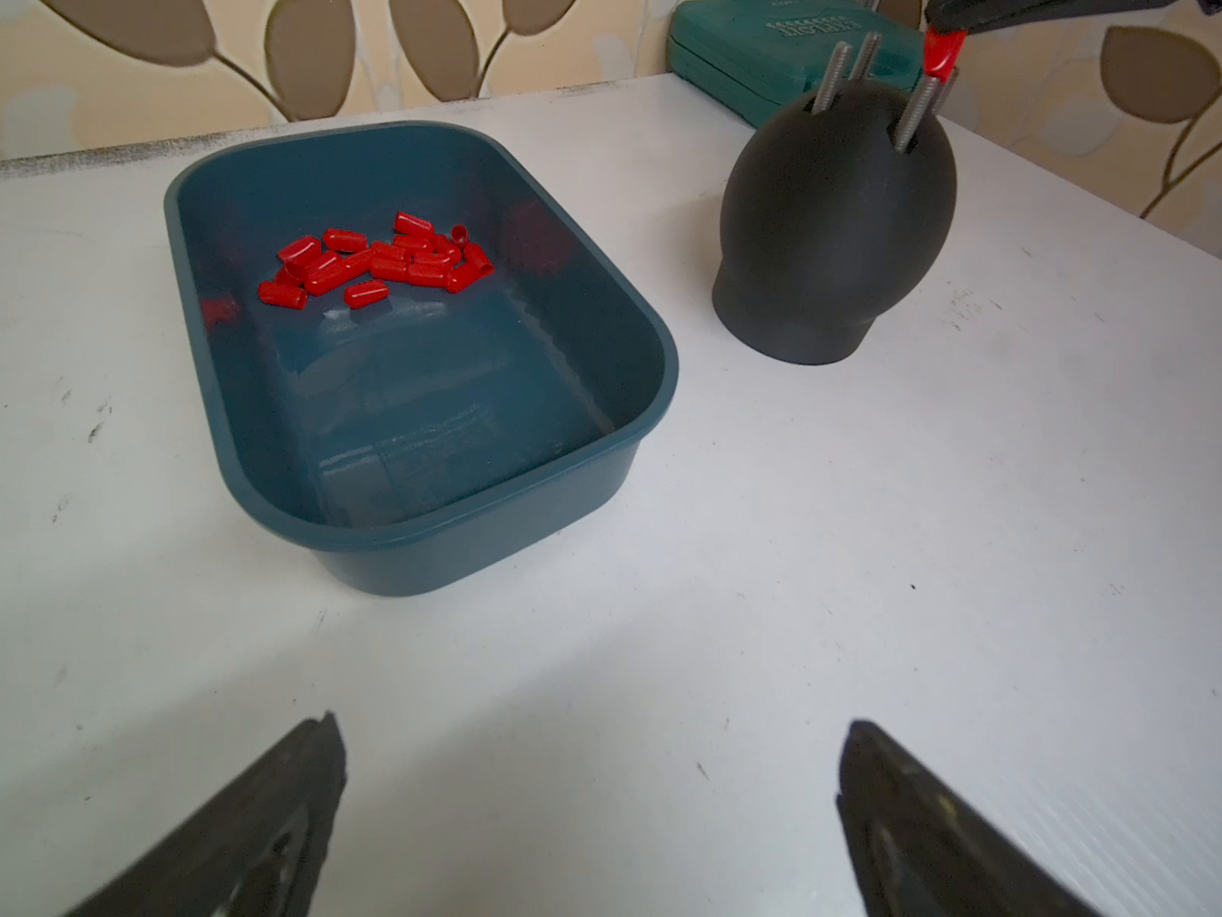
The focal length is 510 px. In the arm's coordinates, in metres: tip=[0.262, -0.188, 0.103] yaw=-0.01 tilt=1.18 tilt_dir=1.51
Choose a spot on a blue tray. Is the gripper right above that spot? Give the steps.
Blue tray: pixel (425, 428)
Spot straight below the gripper: (558, 821)
Offset right in the picture: about -0.071 m
Offset up in the picture: about 0.149 m
Picture right, in the arm's axes = (cos(yaw), sin(yaw)) = (cos(-0.01), sin(-0.01)) = (1.000, -0.010)
Picture up, in the arm's axes = (-sin(yaw), cos(yaw)) = (0.010, 1.000)
Move = offset right * picture right + offset up * picture up = -0.071 * (1.000, -0.010) + 0.149 * (0.010, 1.000) = (-0.070, 0.150) m
Target = tip + move = (0.262, -0.188) + (-0.070, 0.150) = (0.192, -0.038) m
Distance to move = sqrt((-0.070)^2 + 0.150^2) = 0.166 m
Lined up (within 0.02 m)? 0.166 >= 0.02, so no
